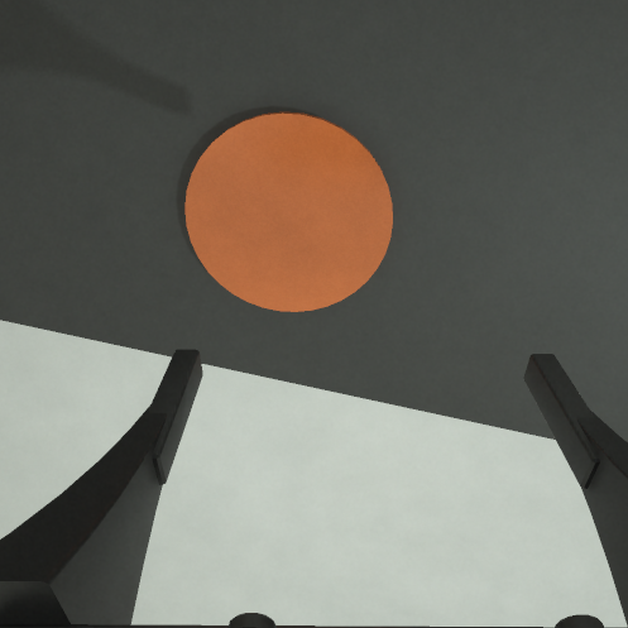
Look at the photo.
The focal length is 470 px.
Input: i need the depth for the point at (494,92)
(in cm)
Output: 17.2 cm
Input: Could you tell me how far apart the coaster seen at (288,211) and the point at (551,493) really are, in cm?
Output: 23.8 cm
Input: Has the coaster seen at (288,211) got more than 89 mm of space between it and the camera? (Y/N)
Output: Y
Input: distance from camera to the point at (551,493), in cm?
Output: 28.9 cm
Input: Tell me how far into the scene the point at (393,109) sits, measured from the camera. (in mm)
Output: 176 mm
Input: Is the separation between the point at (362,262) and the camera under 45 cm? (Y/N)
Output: Y
